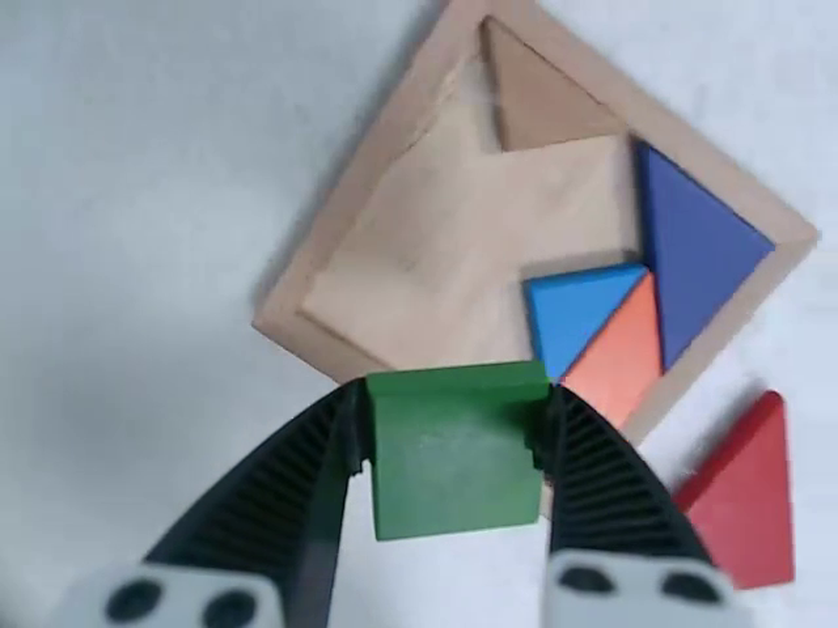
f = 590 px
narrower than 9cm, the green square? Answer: yes
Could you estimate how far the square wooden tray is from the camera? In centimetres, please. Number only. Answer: 17.5
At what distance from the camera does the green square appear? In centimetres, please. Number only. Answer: 12.8
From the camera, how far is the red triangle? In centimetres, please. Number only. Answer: 19.1
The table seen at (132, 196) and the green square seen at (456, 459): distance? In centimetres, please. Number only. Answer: 12.4
